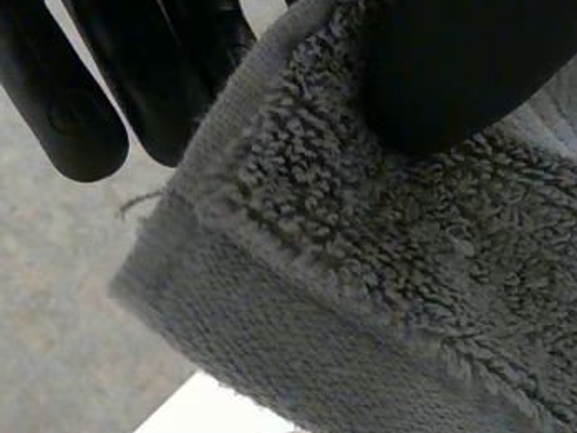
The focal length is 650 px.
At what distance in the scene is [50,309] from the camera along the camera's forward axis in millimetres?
619

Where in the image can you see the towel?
[484,317]

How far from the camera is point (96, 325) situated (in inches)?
25.26

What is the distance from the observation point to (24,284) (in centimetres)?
60.4

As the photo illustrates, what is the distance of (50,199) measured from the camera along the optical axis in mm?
599

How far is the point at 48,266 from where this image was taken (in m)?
0.611

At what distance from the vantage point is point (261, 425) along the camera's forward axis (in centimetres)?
55.9
